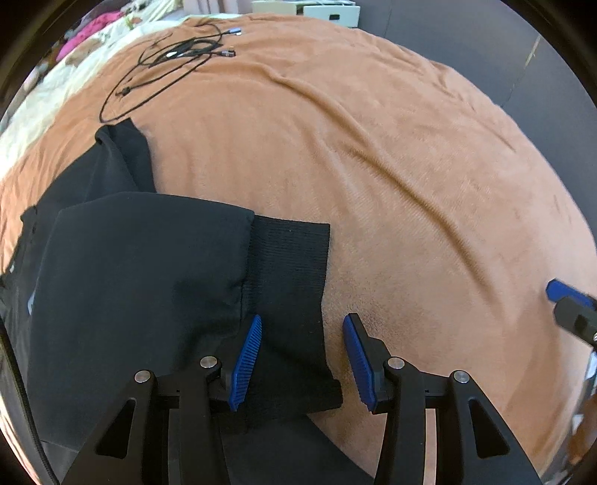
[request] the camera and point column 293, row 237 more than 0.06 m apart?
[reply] Yes.
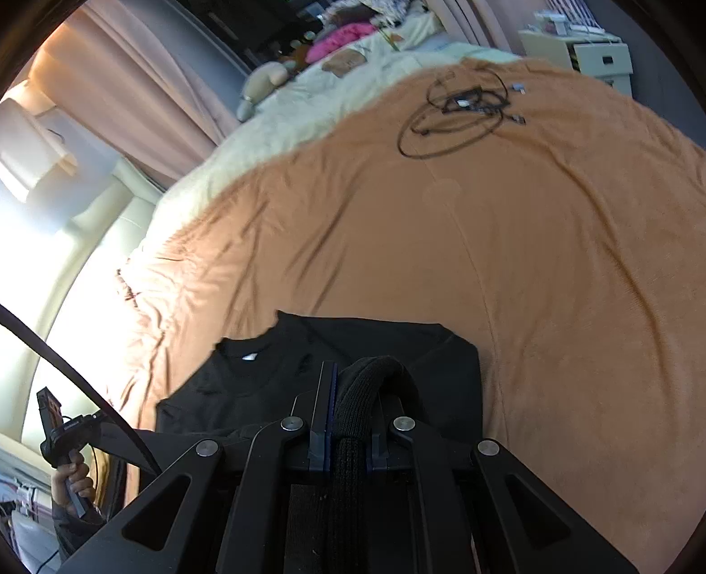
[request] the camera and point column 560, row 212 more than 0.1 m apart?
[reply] Yes.
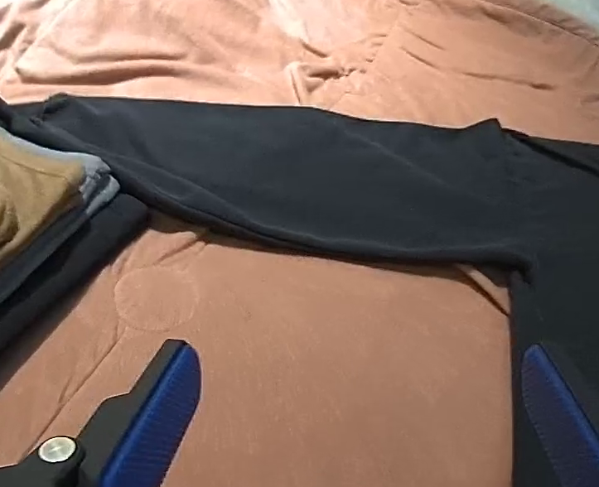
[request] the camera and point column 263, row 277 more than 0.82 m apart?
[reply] No.
